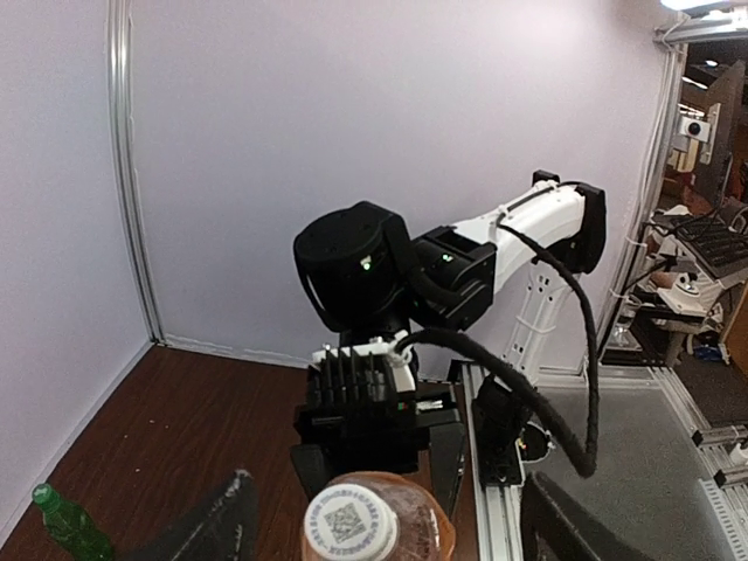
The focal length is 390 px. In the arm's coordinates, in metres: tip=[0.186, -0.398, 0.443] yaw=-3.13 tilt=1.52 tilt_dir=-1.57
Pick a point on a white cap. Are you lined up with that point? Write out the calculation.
White cap: pixel (348, 523)
Where the gripper would land if lowered vertically: (383, 545)
Offset right in the image ≈ -0.012 m
Offset up in the image ≈ 0.008 m
Image right, in the arm's axes = (cos(yaw), sin(yaw)) = (cos(-3.13), sin(-3.13)) = (-1.000, -0.012)
Image up, in the arm's axes = (-sin(yaw), cos(yaw)) = (0.012, -1.000)
Move = offset right × image right + offset up × image up = -0.012 × (-1.000, -0.012) + 0.008 × (0.012, -1.000) = (0.012, -0.008) m
New position = tip + move = (0.186, -0.398) + (0.012, -0.008) = (0.198, -0.406) m
Distance to move = √(0.012² + (-0.008)²) = 0.014 m
Lined up (within 0.02 m)? 0.014 < 0.02, so yes
